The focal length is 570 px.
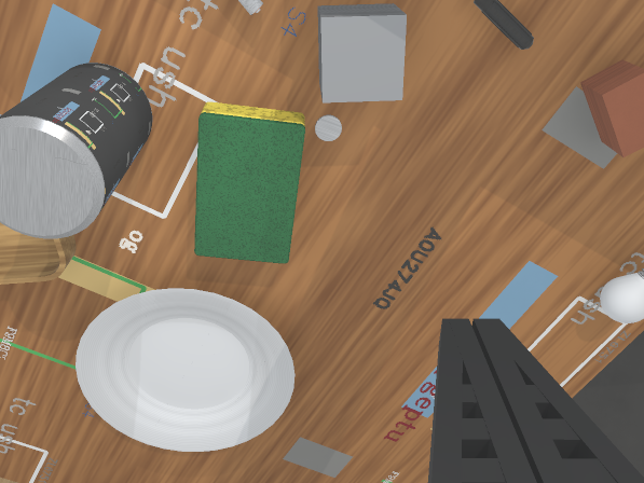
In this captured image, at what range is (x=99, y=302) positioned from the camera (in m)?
0.46

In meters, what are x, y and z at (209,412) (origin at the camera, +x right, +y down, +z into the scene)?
(-0.102, 0.156, 0.520)

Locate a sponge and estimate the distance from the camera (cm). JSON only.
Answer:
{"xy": [247, 181], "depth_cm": 38.3}

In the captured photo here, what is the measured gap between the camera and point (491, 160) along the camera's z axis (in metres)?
0.42

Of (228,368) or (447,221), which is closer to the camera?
(447,221)

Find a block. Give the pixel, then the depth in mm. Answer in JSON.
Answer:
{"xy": [624, 108], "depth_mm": 369}

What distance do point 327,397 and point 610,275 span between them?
263mm

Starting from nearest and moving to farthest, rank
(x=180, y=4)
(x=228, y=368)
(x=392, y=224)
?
(x=180, y=4) → (x=392, y=224) → (x=228, y=368)

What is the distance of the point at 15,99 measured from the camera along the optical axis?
38.0 centimetres

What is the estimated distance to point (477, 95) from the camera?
0.39m

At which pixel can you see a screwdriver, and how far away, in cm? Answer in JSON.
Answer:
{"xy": [495, 11], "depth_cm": 35.7}

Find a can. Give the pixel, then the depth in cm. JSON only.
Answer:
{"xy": [60, 151], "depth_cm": 27.3}

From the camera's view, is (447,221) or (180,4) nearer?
(180,4)

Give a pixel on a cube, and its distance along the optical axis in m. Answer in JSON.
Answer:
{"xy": [361, 52], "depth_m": 0.329}

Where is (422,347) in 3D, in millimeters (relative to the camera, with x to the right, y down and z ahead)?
(88, 93, 500)

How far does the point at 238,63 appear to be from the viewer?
0.38 m

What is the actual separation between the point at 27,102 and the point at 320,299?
262 mm

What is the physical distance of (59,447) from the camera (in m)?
0.54

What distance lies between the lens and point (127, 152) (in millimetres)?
328

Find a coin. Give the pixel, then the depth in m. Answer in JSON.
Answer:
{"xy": [328, 127], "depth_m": 0.397}

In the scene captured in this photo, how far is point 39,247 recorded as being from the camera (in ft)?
1.42

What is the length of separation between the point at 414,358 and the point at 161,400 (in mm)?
230

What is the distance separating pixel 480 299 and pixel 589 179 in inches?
4.94
